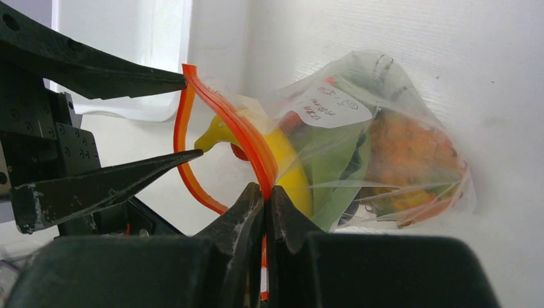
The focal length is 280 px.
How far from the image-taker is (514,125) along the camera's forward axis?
0.279 m

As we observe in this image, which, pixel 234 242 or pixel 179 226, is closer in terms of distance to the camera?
pixel 234 242

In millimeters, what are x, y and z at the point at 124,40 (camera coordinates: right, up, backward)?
(-275, 202, -507)

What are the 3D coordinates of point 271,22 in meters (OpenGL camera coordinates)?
(-0.002, 0.185, -0.403)

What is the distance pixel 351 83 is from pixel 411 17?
0.320 ft

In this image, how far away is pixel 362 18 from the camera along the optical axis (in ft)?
1.132

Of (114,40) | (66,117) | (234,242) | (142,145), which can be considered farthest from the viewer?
(142,145)

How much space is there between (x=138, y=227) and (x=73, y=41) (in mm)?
490

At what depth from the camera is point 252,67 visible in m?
0.422

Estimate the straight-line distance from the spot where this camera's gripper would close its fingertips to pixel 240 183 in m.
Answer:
0.301

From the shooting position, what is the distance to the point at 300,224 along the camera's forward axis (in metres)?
0.088

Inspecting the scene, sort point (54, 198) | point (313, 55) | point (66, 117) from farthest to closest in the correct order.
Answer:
point (313, 55) → point (66, 117) → point (54, 198)

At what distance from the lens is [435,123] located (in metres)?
0.309

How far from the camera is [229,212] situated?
0.327 ft

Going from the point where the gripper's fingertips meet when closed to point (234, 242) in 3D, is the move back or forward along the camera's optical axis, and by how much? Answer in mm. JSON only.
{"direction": "back", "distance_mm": 79}

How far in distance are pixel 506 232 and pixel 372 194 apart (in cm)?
13.7

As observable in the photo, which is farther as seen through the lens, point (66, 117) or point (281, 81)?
point (281, 81)

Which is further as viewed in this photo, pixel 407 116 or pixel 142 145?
pixel 142 145

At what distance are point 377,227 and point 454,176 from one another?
10.2cm

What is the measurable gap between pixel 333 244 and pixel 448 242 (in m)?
0.014

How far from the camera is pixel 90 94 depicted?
7.15 inches

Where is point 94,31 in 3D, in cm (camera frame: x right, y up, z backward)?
(-30.8, 20.2, -47.0)

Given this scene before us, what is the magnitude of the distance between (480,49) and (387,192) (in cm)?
17.8

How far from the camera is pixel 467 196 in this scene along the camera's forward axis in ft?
0.970

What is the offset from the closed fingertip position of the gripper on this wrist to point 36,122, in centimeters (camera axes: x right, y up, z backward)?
(-13.1, 3.3, -0.3)

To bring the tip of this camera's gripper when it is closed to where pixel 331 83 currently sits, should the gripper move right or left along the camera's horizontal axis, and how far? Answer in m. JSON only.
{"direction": "right", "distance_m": 0.076}

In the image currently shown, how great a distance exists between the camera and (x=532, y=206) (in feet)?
0.900
